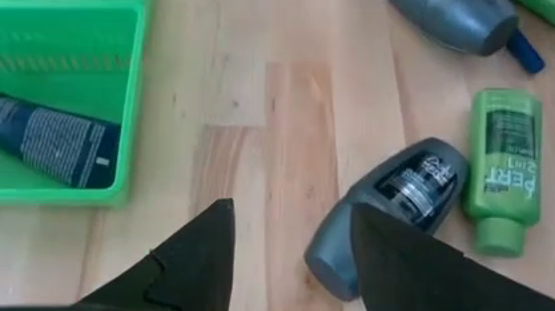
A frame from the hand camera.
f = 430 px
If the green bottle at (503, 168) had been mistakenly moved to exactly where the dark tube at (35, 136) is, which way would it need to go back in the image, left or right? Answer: right
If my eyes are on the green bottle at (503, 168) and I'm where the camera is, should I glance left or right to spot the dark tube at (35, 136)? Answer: left
